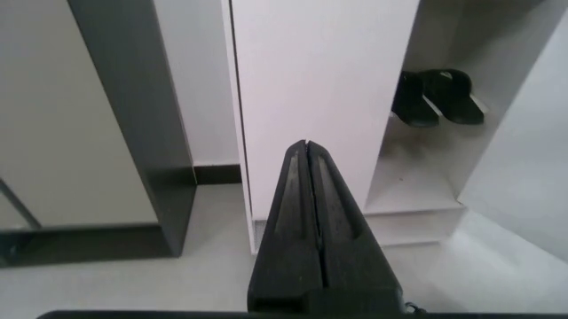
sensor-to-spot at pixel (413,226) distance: 0.673 metres
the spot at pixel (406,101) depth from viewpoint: 0.539 metres
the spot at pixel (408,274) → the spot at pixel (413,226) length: 0.109 metres
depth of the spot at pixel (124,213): 0.564 metres
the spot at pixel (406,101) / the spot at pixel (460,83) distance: 0.126 metres
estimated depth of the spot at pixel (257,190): 0.544 metres
